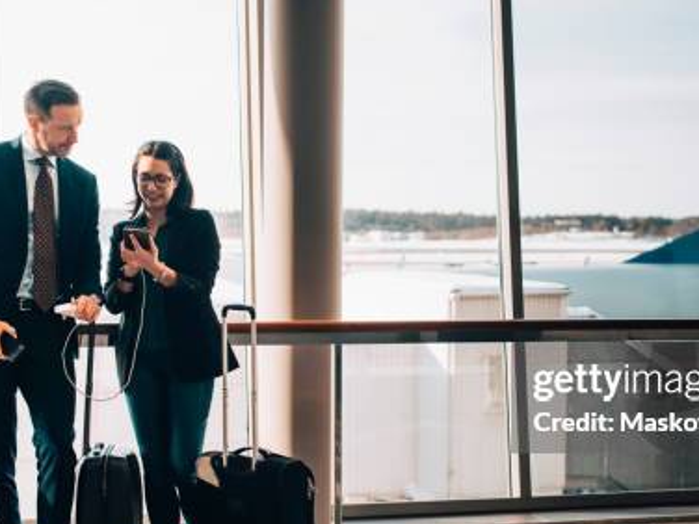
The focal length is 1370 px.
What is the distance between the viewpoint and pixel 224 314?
4.52 meters

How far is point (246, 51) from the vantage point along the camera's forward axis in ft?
19.7

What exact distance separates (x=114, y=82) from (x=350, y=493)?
2.07 metres

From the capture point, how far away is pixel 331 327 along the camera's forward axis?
191 inches

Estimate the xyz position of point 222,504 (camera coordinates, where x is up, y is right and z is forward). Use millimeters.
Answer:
(-769, -403, 4364)

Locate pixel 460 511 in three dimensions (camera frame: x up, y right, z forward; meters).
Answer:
(-1.05, 0.46, 5.73)

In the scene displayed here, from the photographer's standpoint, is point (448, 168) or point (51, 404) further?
point (448, 168)

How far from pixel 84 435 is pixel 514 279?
231cm

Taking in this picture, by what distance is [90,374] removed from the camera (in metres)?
4.75

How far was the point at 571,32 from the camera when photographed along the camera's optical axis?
6526 mm

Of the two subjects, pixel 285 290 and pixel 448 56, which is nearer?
pixel 285 290

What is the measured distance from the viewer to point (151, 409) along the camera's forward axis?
14.5 feet

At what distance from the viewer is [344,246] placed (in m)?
6.22

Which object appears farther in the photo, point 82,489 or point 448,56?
point 448,56

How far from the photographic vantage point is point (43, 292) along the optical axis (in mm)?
4231

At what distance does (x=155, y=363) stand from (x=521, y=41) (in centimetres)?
283

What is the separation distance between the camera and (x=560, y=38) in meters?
6.50

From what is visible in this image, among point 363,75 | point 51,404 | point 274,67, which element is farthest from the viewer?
point 363,75

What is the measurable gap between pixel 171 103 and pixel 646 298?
8.03ft

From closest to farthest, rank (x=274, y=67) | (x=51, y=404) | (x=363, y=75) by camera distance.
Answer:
(x=51, y=404) → (x=274, y=67) → (x=363, y=75)

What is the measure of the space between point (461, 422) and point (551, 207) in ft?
4.53

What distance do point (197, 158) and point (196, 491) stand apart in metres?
1.99

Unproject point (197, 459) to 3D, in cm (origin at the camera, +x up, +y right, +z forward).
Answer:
(-64, -49, 444)
